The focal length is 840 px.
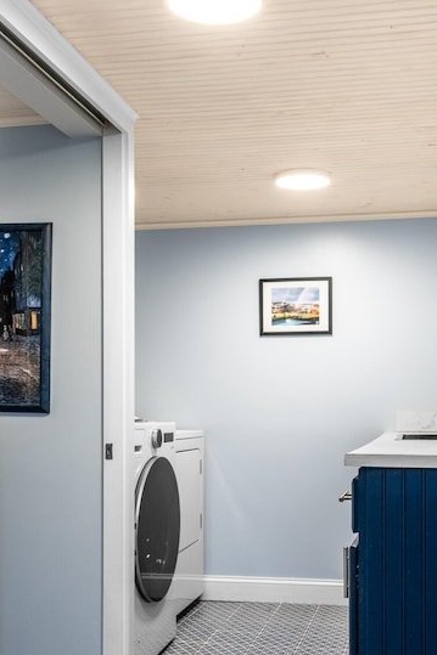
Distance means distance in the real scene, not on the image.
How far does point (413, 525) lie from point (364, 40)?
57.9 inches

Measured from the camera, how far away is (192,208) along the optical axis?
4.54m

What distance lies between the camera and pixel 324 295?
4.62 meters

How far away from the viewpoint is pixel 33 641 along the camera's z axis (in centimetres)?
295

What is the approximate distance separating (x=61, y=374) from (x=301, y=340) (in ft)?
6.30

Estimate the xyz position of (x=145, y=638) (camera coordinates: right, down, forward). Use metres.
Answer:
(-0.29, 1.22, 3.21)

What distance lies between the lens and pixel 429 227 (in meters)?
4.54

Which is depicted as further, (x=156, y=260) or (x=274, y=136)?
(x=156, y=260)

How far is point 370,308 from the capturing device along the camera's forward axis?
4.56 m

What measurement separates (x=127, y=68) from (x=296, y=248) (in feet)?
6.79

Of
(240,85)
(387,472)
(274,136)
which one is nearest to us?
(387,472)

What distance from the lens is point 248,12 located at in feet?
7.65

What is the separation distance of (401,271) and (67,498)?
2.39m

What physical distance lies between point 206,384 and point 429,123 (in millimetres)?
2058

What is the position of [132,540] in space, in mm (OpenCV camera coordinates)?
(-308, 760, 2944)

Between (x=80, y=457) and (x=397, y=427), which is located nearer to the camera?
(x=80, y=457)

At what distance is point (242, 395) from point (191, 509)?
0.75 m

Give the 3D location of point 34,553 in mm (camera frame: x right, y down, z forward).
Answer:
(-662, 816, 2983)

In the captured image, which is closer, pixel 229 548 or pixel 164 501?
pixel 164 501

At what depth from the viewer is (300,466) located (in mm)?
4562

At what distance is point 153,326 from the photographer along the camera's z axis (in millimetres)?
4856

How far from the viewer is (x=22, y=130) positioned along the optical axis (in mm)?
3125

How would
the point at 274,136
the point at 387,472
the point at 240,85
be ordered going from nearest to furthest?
1. the point at 387,472
2. the point at 240,85
3. the point at 274,136
